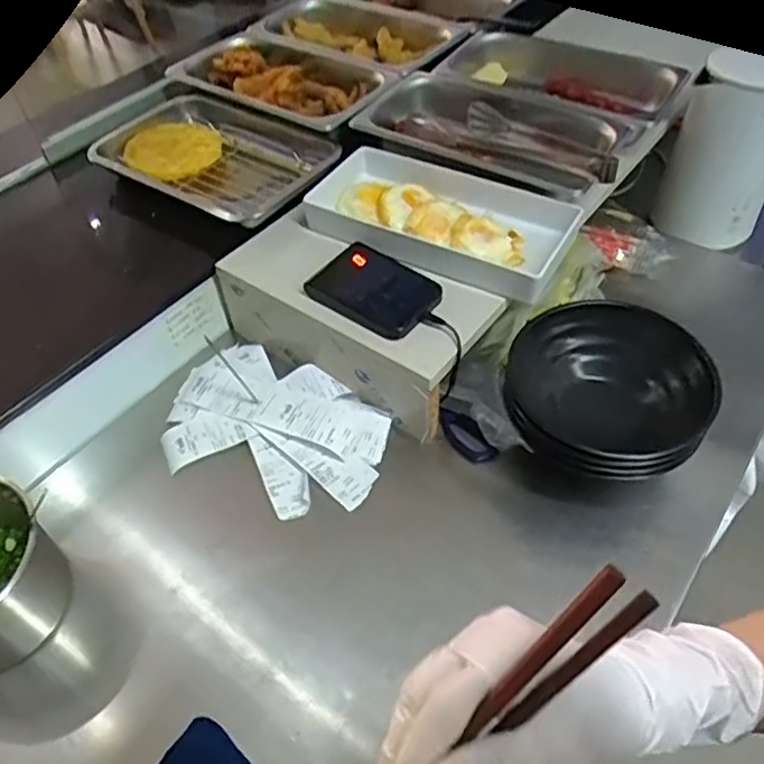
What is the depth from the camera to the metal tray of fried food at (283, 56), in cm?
93.9
